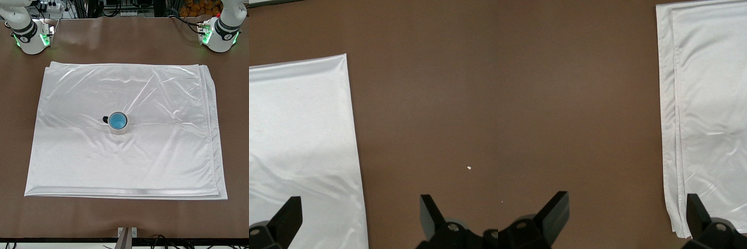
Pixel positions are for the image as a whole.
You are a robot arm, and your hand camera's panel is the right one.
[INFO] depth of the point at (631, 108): 58.3 cm.
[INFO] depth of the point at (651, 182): 61.2 cm.
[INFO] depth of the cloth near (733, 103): 54.9 cm.
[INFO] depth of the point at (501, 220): 68.5 cm.
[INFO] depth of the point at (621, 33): 55.3 cm.
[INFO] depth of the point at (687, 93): 55.8 cm.
